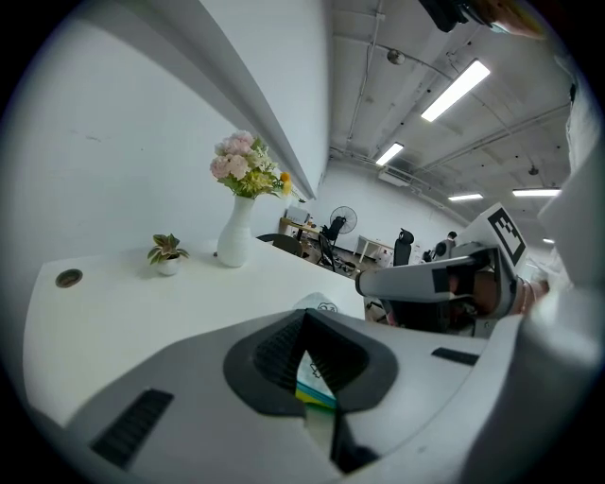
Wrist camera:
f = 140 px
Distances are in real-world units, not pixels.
**Question:** Determine the distance from the spot at pixel (x=297, y=187) to the spot at pixel (x=206, y=328).
**Answer:** 246.6 centimeters

**Question:** the depth at the spot at pixel (x=206, y=328)?
**Answer:** 18.1 centimeters

**Question:** From where the camera sits, does the spot at pixel (x=363, y=312) lie nearer than the spot at pixel (x=287, y=129)? Yes or no?
**Answer:** yes

